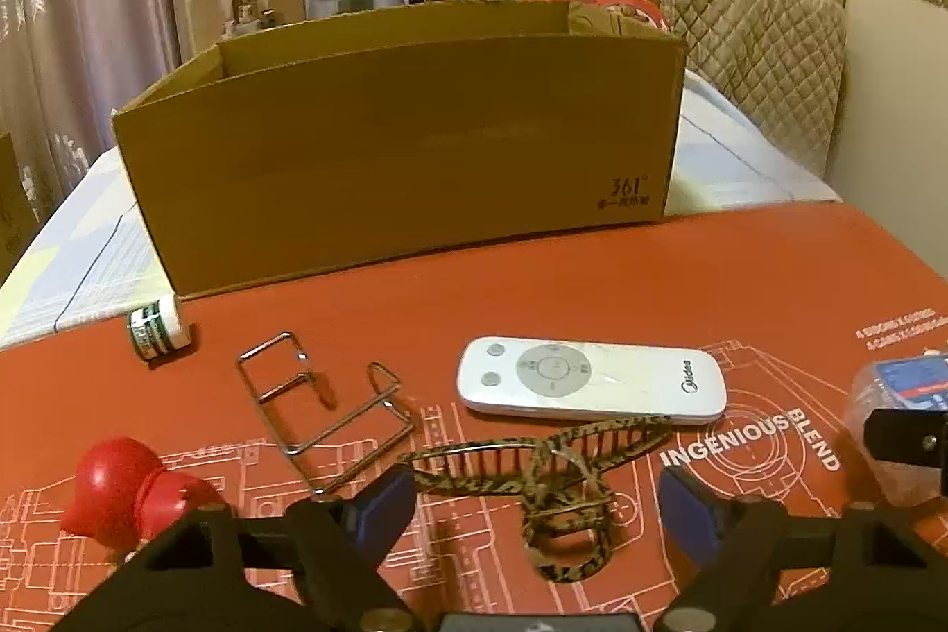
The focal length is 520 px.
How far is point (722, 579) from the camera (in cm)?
7.0
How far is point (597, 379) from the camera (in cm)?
21.6
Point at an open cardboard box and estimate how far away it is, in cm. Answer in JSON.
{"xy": [407, 141], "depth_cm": 25.5}
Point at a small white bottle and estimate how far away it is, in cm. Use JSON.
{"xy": [157, 328], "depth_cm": 22.3}
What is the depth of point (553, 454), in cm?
17.5
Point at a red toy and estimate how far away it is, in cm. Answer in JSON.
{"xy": [125, 493], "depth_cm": 13.7}
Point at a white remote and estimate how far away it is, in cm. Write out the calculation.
Pixel: (591, 380)
Endpoints: (456, 373), (726, 390)
Size in the image = √((726 − 456)² + (390 − 373)²) = 271 px
True size ≈ 11.6 cm
Distance = focal length × true size ÷ size in the image = 520 × 11.6 ÷ 271 = 22.3 cm
